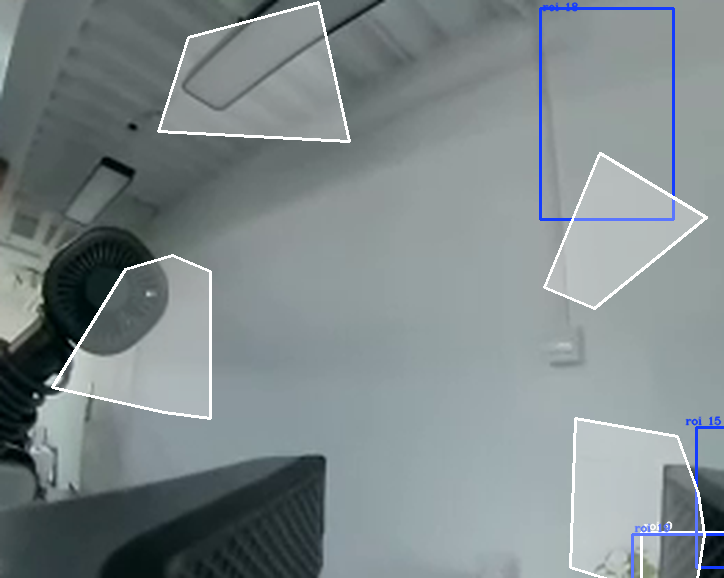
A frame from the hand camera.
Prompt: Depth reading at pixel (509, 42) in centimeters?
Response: Its depth is about 118.3 cm.

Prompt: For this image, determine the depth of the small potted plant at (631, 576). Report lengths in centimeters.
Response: 54.3 cm or so.

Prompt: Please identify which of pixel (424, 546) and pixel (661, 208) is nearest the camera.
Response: It's pixel (661, 208).

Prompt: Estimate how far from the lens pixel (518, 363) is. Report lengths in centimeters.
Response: Roughly 91.3 cm from the viewpoint.

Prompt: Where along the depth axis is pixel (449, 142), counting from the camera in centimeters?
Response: 125.3 cm.

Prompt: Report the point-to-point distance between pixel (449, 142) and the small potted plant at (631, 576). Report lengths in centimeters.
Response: That's roughly 122.3 cm.

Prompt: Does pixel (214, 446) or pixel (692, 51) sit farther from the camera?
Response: That's pixel (214, 446).

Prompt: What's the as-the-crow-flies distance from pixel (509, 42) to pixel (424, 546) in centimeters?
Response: My estimate is 152.6 cm.

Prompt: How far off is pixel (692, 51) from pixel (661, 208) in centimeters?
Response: Somewhere around 46.4 cm.

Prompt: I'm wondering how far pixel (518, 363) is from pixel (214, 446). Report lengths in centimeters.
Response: About 145.2 cm.

